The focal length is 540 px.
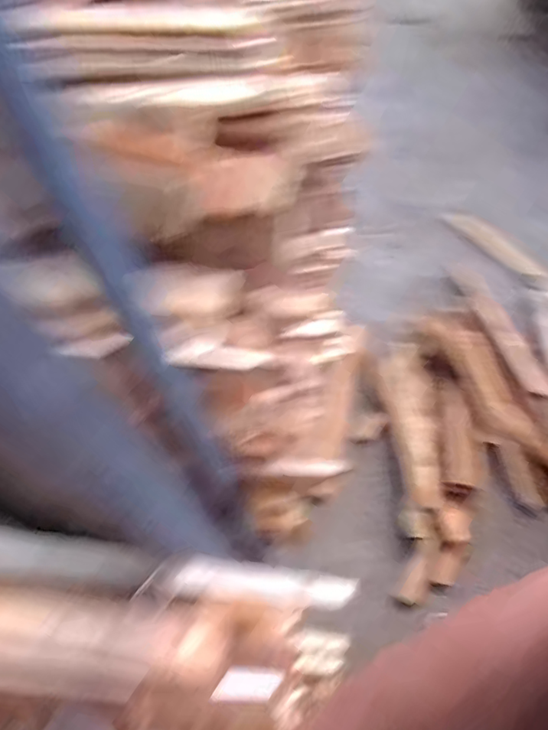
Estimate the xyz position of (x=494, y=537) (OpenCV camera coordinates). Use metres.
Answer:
(0.527, 0.412, 1.302)

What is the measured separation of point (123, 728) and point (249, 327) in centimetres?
42.0

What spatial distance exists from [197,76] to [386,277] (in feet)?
3.888

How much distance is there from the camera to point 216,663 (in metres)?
0.411

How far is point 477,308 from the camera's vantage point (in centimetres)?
156.4

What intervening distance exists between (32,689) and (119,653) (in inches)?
2.46

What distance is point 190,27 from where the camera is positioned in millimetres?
622

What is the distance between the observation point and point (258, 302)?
66.2 cm

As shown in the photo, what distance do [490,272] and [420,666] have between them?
1.533m

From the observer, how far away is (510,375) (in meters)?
1.455

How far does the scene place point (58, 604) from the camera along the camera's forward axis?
424 millimetres

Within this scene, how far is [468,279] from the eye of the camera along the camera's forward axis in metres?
1.607

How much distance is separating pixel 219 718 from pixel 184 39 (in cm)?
66.7

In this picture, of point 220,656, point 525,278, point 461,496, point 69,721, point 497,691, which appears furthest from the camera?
point 525,278

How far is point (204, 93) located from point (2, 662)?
547 mm

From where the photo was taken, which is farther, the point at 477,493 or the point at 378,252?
the point at 378,252

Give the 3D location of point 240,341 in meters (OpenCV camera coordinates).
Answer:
(-0.040, -0.028, 0.661)

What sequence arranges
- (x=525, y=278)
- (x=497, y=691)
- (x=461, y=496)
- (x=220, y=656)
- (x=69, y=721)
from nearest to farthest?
(x=497, y=691) < (x=69, y=721) < (x=220, y=656) < (x=461, y=496) < (x=525, y=278)

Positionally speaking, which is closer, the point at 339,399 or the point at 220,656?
the point at 220,656

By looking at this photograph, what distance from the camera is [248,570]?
0.423 metres

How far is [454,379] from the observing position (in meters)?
1.459

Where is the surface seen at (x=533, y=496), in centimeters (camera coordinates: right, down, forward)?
(63.7, 32.2, 133.7)

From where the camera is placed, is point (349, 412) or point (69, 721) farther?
point (349, 412)
